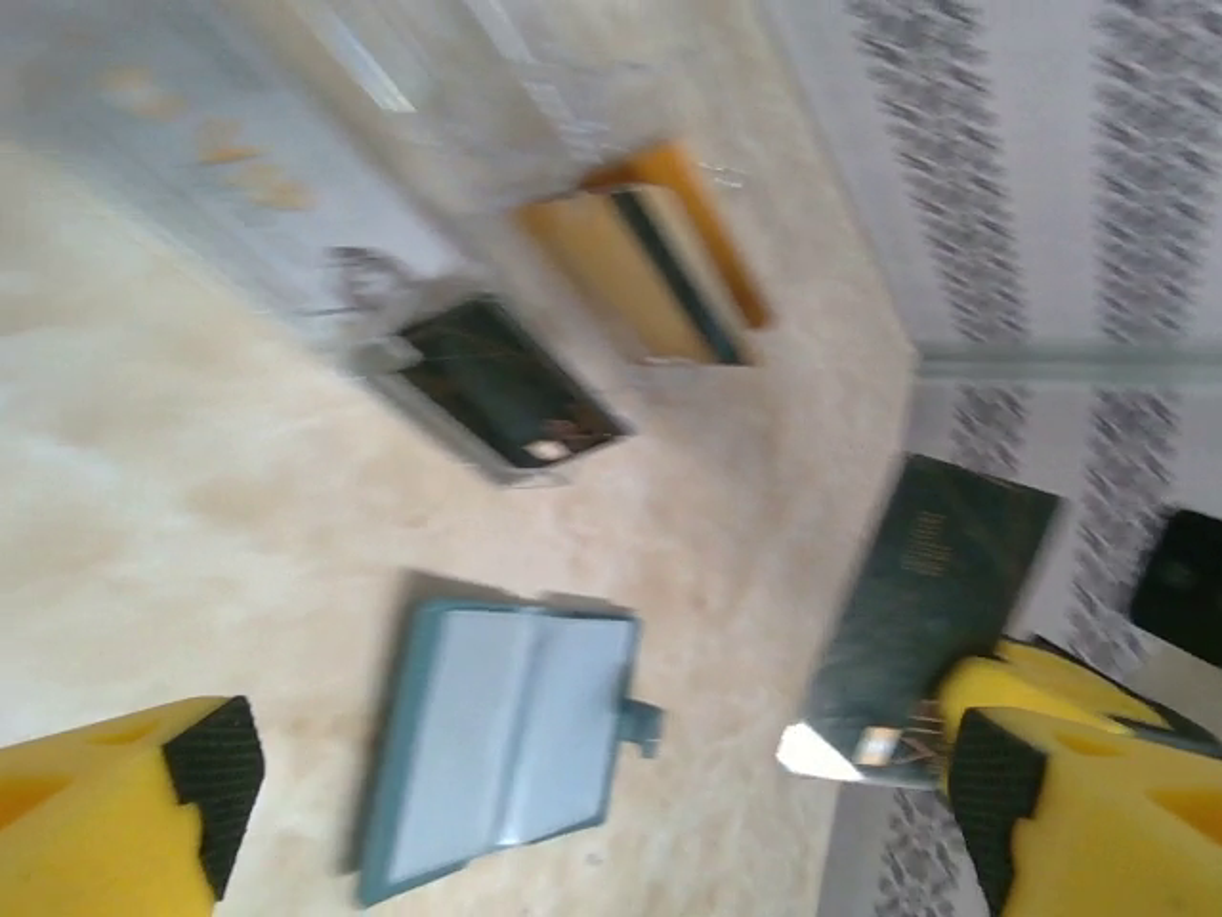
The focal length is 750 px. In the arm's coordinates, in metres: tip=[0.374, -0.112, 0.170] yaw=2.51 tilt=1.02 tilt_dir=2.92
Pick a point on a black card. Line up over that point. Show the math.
Black card: pixel (501, 383)
Spot straight below the gripper: (69, 567)
Gap right in the image ~ 0.113 m
Gap up in the image ~ 0.045 m
Image right, in the arm's axes = (cos(yaw), sin(yaw)) = (cos(2.51), sin(2.51)) = (-0.807, 0.590)
Image up, in the arm's axes = (-sin(yaw), cos(yaw)) = (-0.590, -0.807)
Move = gap right * image right + gap up * image up = 0.113 * (-0.807, 0.590) + 0.045 * (-0.590, -0.807) = (-0.118, 0.030) m
Target = tip + move = (0.374, -0.112) + (-0.118, 0.030) = (0.256, -0.082) m
Distance to move = sqrt((-0.118)**2 + 0.030**2) = 0.122 m
Already lined up (within 0.02 m)? 0.122 >= 0.02, so no
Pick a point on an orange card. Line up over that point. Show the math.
Orange card: pixel (650, 258)
Spot straight below the gripper: (69, 567)
Gap right in the image ~ 0.122 m
Gap up in the image ~ 0.082 m
Image right, in the arm's axes = (cos(yaw), sin(yaw)) = (cos(2.51), sin(2.51)) = (-0.807, 0.590)
Image up, in the arm's axes = (-sin(yaw), cos(yaw)) = (-0.590, -0.807)
Move = gap right * image right + gap up * image up = 0.122 * (-0.807, 0.590) + 0.082 * (-0.590, -0.807) = (-0.147, 0.006) m
Target = tip + move = (0.374, -0.112) + (-0.147, 0.006) = (0.227, -0.106) m
Distance to move = sqrt((-0.147)**2 + 0.006**2) = 0.147 m
Already lined up (within 0.02 m)? 0.147 >= 0.02, so no
